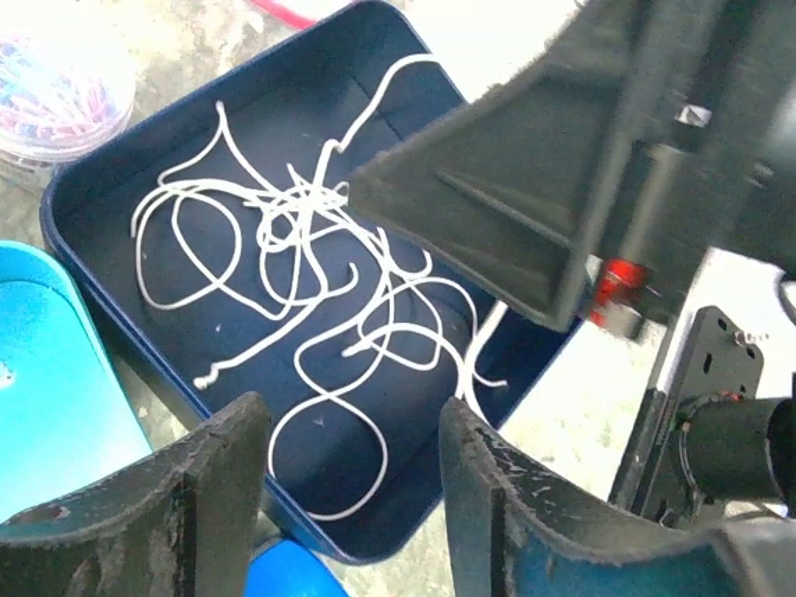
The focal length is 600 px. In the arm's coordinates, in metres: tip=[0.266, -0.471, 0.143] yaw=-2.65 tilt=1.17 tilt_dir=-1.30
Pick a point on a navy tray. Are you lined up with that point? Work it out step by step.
Navy tray: pixel (96, 230)
Going straight down, the gripper lands at: (230, 436)
Offset right in the image ≈ -0.063 m
Offset up in the image ≈ 0.082 m
Image right, in the arm's axes = (cos(yaw), sin(yaw)) = (cos(-2.65), sin(-2.65)) = (-0.882, -0.472)
Image up, in the arm's axes = (-sin(yaw), cos(yaw)) = (0.472, -0.882)
Move = offset right · image right + offset up · image up = -0.063 · (-0.882, -0.472) + 0.082 · (0.472, -0.882) = (0.094, -0.043) m
Goal = tip + move = (0.266, -0.471) + (0.094, -0.043) = (0.360, -0.514) m
Distance to move = √(0.094² + (-0.043)²) = 0.103 m
Lined up (within 0.02 m)? 0.103 ≥ 0.02, so no
